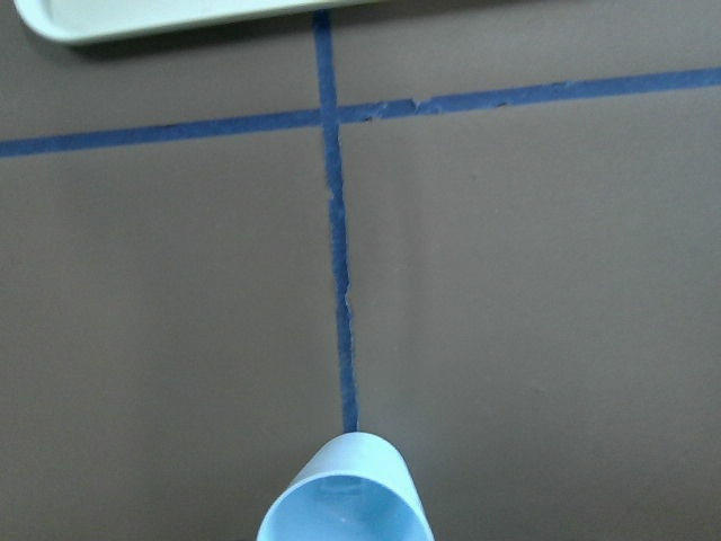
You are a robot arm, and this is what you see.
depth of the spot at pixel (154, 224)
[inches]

12.1

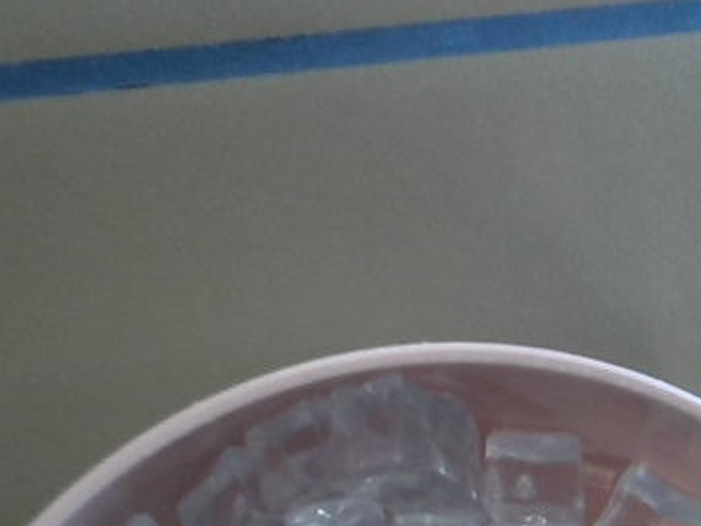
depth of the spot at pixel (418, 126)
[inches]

10.2

